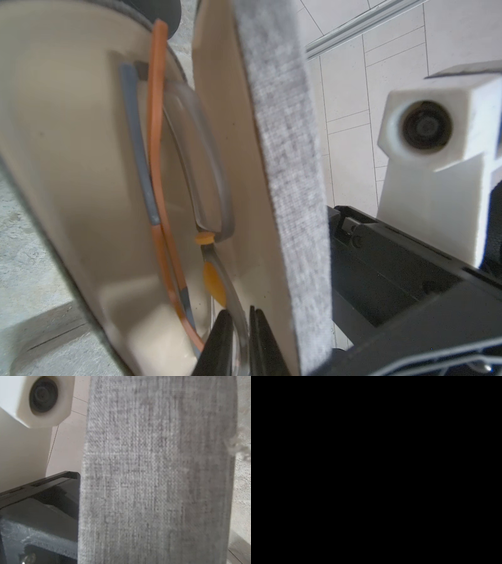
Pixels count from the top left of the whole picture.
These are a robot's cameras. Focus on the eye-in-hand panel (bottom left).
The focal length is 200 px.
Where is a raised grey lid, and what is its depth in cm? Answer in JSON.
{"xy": [157, 461], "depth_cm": 6.5}
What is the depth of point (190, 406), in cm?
6.2
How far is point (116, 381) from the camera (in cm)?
6.5
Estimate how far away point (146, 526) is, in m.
0.068
